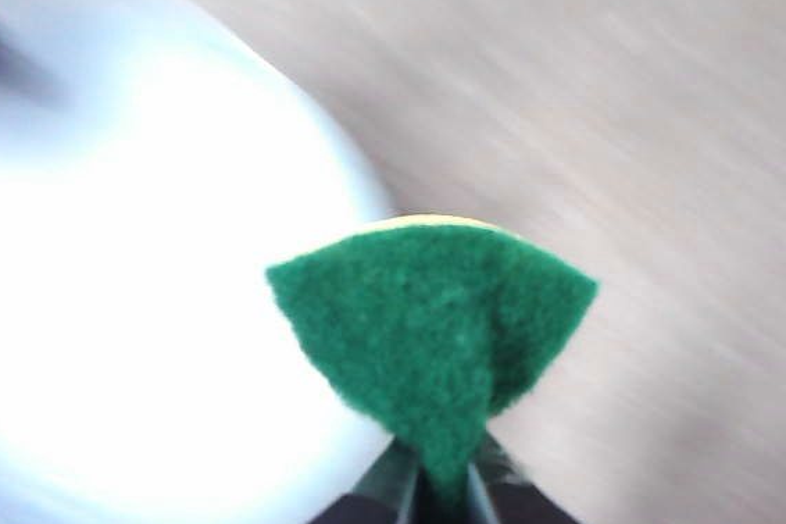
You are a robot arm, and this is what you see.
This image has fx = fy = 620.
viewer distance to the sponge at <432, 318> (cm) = 12.1
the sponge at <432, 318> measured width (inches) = 2.0
